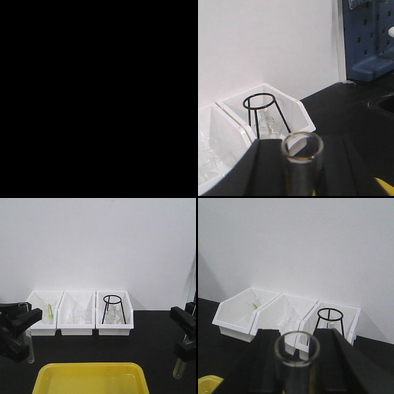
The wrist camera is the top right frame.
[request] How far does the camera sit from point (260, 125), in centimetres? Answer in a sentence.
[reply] The distance between the lens and point (260, 125) is 67.3 cm.
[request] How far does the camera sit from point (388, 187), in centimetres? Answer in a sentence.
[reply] The distance between the lens and point (388, 187) is 49.3 cm.
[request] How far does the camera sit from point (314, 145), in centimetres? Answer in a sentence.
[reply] The distance between the lens and point (314, 145) is 10.8 cm.
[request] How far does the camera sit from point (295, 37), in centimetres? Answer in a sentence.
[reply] The distance between the lens and point (295, 37) is 81.6 cm.
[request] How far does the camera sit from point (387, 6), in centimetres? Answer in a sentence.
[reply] The distance between the lens and point (387, 6) is 98.9 cm.
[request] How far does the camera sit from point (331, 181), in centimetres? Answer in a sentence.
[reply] The distance between the lens and point (331, 181) is 8.8 cm.
